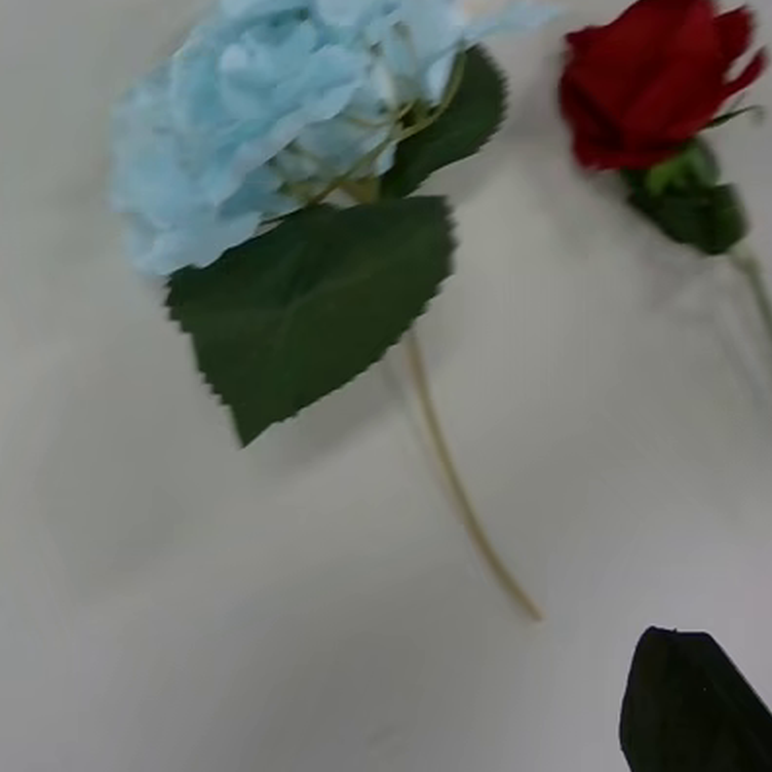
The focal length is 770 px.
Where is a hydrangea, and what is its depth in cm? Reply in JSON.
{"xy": [308, 55], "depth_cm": 23.3}
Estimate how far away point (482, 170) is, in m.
0.347
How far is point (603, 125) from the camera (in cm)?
34.3
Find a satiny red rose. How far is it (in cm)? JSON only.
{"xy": [640, 86], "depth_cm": 32.1}
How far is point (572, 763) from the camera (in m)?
0.325
